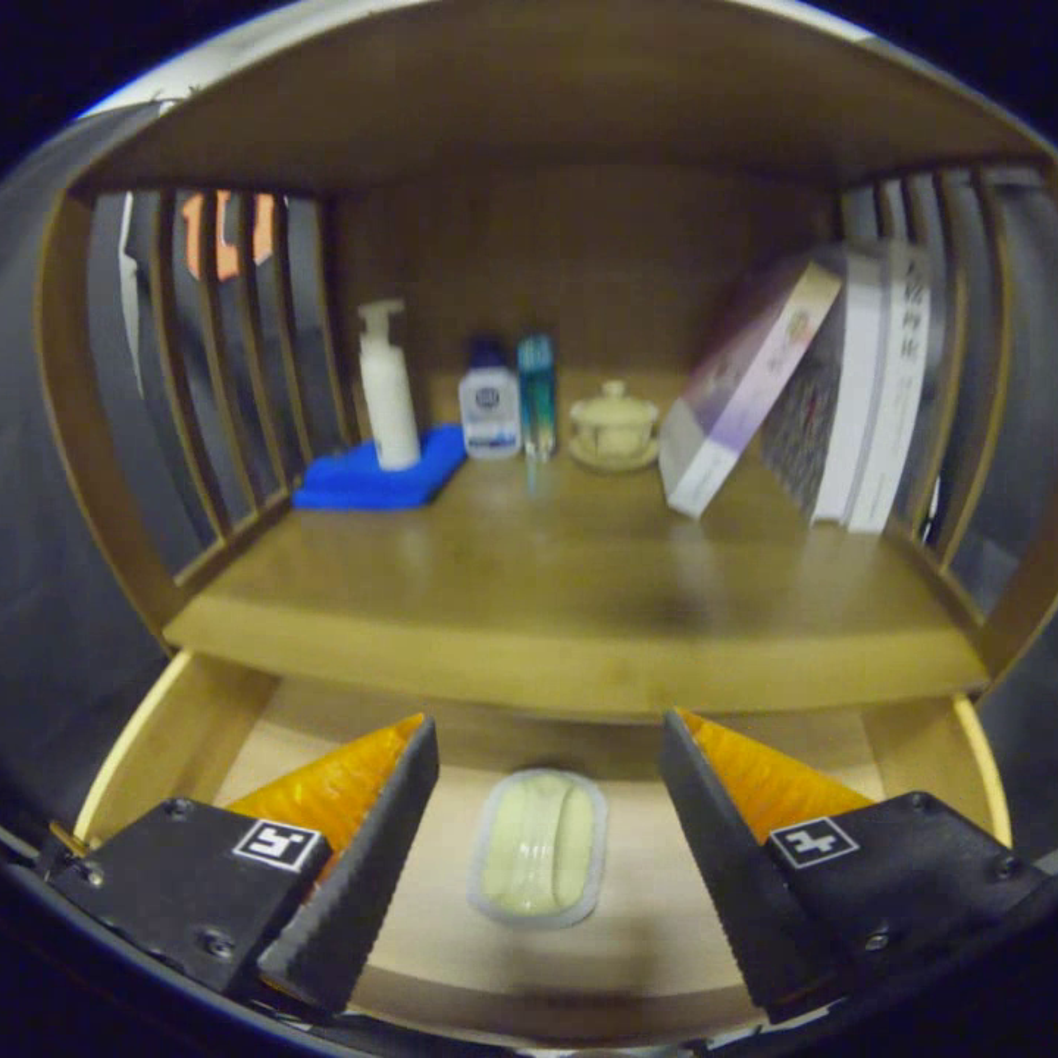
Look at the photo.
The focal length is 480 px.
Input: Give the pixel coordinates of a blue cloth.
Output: column 375, row 478
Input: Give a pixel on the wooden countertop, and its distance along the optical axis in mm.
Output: column 565, row 588, 300 mm
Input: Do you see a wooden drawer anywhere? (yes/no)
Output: yes
